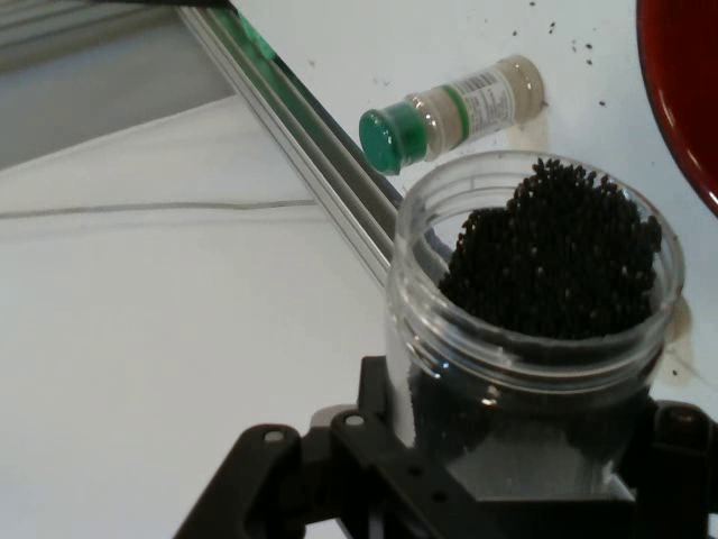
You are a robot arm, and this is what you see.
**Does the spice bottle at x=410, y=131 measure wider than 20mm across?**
Yep.

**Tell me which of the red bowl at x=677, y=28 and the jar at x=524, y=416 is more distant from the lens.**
red bowl

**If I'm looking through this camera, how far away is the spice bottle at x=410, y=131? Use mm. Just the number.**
359

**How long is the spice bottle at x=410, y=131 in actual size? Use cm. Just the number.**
11.0

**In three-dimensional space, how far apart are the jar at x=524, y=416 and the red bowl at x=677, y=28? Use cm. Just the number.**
16.8

